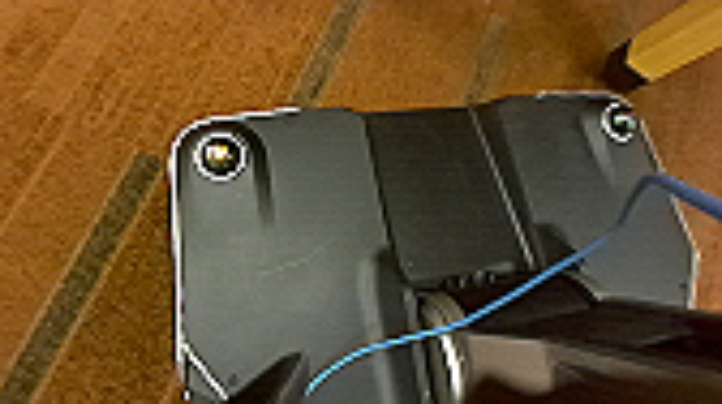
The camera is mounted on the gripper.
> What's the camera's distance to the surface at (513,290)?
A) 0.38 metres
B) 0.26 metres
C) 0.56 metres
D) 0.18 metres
A
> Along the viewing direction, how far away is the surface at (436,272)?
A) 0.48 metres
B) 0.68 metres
A
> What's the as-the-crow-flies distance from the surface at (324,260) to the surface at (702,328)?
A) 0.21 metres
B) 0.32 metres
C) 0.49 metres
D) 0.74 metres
B
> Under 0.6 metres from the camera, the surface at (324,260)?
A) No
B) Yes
B
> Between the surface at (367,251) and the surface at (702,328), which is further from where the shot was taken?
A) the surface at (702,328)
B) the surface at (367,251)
B
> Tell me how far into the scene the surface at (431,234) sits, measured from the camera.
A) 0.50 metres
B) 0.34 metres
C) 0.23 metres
A
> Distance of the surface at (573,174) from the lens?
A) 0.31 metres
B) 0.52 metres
B
